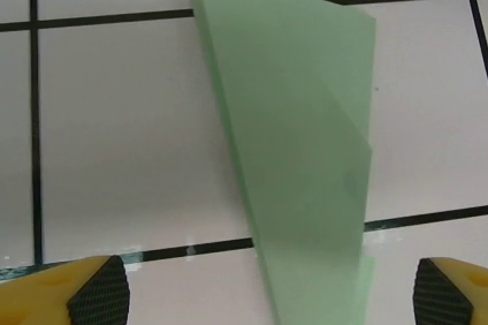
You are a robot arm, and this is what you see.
State the distance between the gripper fingertips and the paper plane at pixel (296, 179). Say it as you would aloud.
ninety-six millimetres
